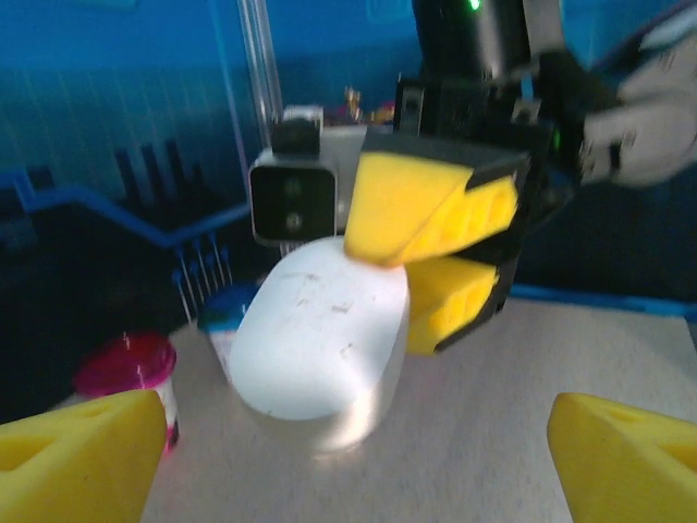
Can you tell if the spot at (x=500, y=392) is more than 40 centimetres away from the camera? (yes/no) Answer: Yes
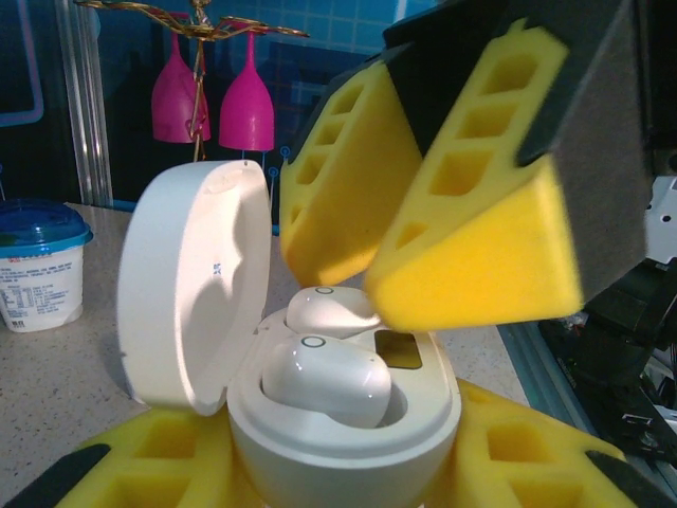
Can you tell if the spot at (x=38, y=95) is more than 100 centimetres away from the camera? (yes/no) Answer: No
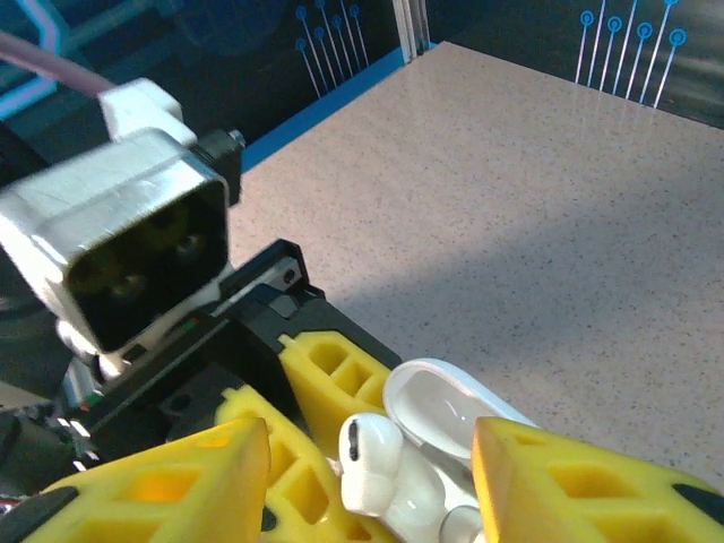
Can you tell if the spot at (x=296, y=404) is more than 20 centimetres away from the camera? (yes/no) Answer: No
